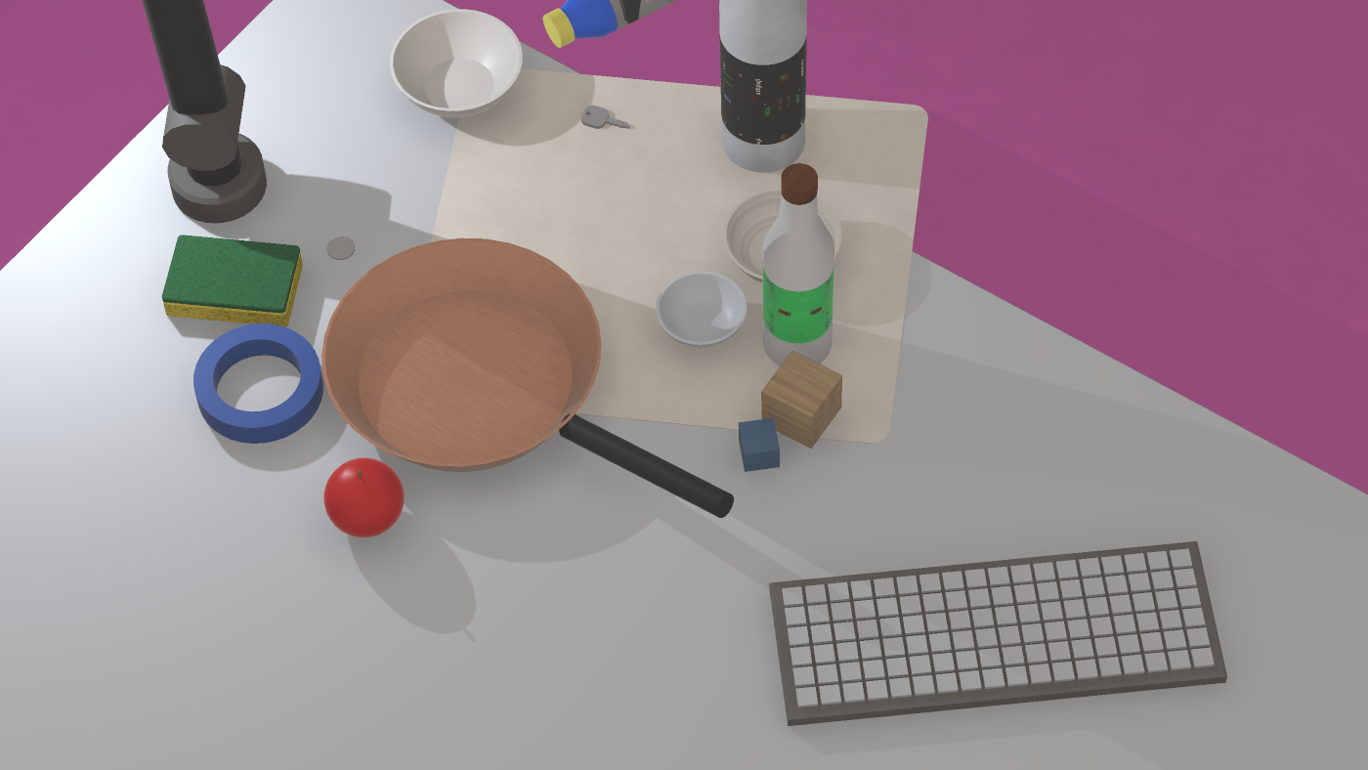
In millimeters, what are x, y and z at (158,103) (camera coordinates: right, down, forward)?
(-634, -340, 4045)

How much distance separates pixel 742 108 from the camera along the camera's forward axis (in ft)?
9.733

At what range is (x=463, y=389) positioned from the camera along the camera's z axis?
114.13 inches

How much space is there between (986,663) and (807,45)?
1.502 meters

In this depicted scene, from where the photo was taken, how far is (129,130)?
13.196ft

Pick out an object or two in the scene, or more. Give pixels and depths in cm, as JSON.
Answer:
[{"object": "bottle", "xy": [798, 273], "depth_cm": 279.3}, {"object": "key", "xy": [600, 118], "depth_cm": 306.8}]

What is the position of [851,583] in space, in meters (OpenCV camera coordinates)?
(0.138, 0.164, 2.765)

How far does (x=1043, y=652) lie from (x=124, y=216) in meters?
0.926

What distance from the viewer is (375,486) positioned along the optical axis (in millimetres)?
2779

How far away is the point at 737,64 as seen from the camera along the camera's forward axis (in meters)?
2.920

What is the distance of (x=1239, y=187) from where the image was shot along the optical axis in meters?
3.938

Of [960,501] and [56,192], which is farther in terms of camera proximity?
[56,192]

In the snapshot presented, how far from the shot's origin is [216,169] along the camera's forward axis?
9.763 feet

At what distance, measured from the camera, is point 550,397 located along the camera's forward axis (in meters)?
2.892

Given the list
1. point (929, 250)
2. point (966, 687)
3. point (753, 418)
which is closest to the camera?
point (966, 687)

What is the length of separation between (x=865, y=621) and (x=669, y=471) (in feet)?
0.668

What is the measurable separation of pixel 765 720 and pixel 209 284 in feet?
2.109

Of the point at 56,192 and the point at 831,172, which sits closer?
the point at 831,172
